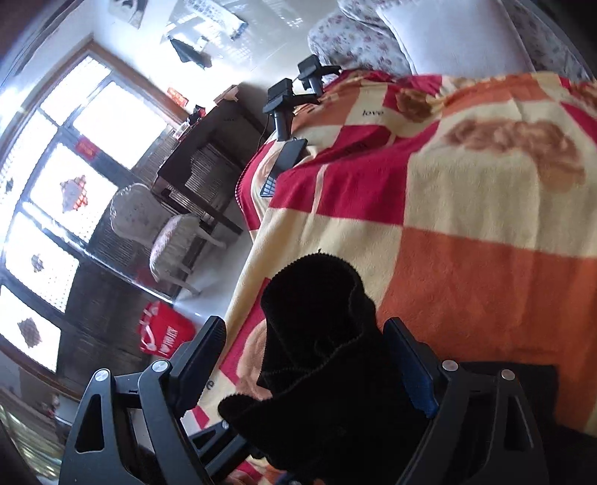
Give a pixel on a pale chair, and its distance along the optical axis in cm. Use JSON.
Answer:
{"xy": [161, 239], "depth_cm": 153.0}

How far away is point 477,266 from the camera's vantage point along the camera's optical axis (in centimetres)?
15.1

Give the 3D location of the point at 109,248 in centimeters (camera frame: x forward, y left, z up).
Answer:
(166.5, 189.7, 7.4)

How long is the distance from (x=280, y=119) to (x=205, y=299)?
139.9cm

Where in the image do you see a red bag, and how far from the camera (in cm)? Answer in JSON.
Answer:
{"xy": [164, 332], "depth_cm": 129.0}

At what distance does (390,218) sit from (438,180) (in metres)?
0.064

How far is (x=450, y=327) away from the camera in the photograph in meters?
0.150

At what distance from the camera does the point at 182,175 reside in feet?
4.285

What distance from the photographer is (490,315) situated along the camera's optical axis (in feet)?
0.428

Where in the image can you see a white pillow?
(448, 37)

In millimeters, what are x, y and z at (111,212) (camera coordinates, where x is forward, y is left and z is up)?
(1436, 1645, 378)

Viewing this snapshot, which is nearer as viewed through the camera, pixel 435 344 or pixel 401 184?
pixel 435 344

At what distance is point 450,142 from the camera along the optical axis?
186mm

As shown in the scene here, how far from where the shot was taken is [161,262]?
1.447m

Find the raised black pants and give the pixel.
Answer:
[317, 317]

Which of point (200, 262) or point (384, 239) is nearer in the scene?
point (384, 239)

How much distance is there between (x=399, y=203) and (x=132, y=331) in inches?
102.85

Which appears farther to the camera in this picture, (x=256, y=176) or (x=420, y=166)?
(x=256, y=176)

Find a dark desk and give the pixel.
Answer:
(202, 149)

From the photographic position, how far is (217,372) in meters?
0.300

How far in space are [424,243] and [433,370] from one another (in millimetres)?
149

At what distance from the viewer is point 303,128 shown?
0.570 metres
